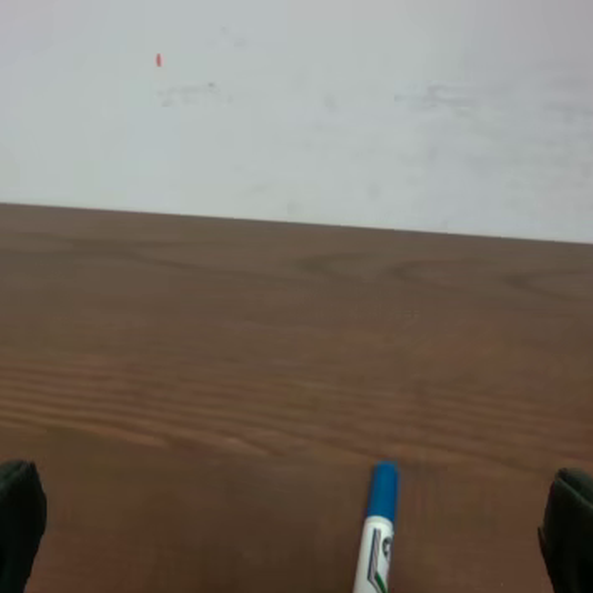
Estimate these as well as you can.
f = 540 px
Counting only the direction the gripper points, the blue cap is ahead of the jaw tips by 6 inches.
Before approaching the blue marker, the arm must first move 2 inches to the right and 6 inches down.
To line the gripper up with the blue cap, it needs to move 2 inches to the right.
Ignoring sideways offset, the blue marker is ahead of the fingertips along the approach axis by 5 inches.
